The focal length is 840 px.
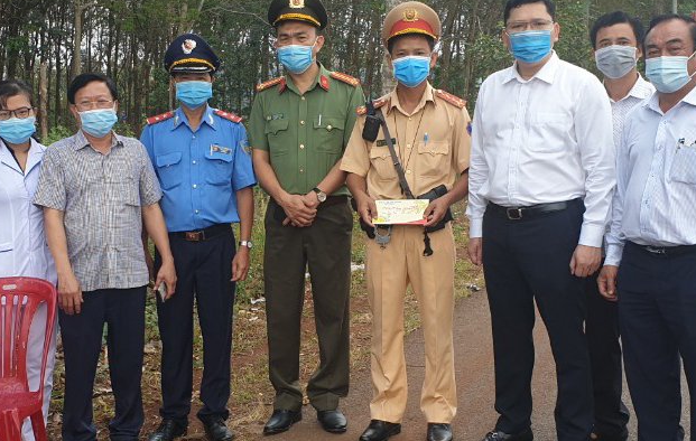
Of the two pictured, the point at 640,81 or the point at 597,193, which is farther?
the point at 640,81

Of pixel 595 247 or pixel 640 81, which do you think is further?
pixel 640 81

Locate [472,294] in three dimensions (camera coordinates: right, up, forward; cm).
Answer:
(127, -76, 854)

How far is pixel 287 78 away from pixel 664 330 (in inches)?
97.9

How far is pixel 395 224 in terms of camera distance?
4487 millimetres

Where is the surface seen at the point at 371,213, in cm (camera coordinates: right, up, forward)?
(13, 4, 452)

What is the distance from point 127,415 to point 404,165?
6.45 feet

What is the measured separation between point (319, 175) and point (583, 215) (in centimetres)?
152

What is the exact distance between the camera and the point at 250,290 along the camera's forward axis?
8212 millimetres

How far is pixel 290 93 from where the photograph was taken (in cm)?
490

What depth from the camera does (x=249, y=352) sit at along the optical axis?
21.4 feet

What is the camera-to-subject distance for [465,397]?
17.1 feet

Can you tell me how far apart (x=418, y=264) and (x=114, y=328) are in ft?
5.35

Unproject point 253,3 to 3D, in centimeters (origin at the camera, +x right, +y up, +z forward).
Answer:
(-294, 679, 2680)

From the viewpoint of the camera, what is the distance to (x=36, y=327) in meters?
4.36

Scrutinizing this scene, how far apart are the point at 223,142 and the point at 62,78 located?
107ft

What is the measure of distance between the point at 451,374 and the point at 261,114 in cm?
183

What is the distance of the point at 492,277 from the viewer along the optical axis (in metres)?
4.27

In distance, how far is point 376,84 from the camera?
29728 millimetres

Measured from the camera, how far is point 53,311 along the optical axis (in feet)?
13.6
